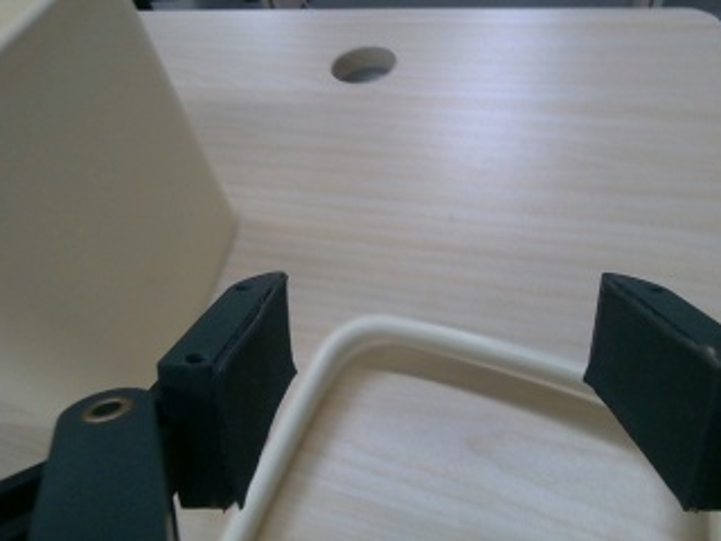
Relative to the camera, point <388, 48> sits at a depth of 37.8 centimetres.
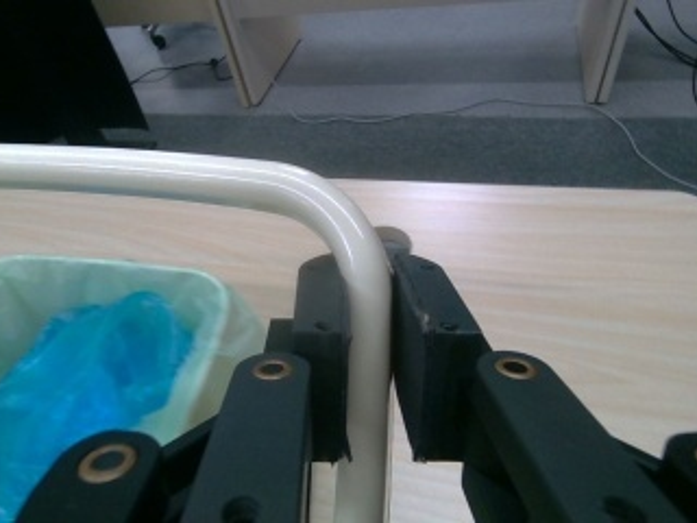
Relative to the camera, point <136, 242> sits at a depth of 44.9 centimetres.
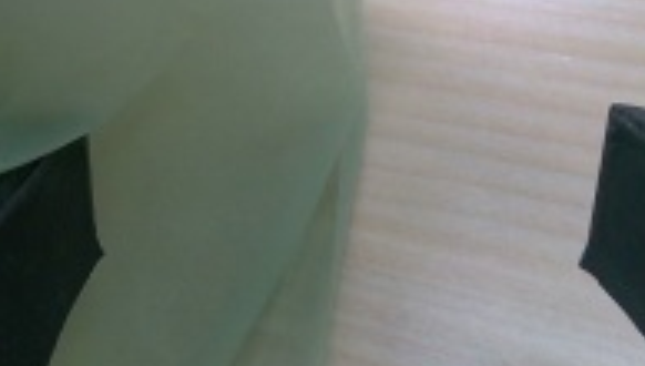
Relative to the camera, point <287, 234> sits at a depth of 16.3 centimetres.
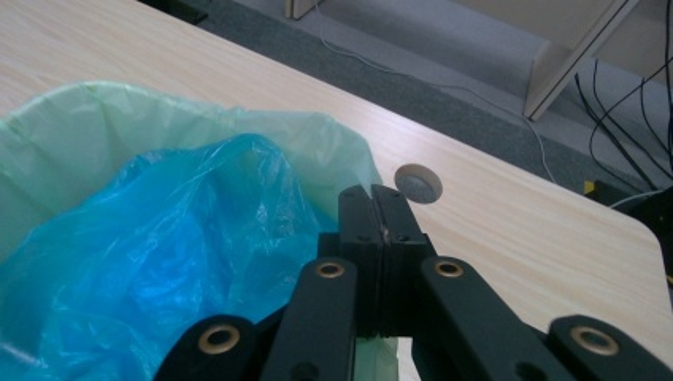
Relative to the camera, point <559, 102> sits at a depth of 163.0 centimetres.
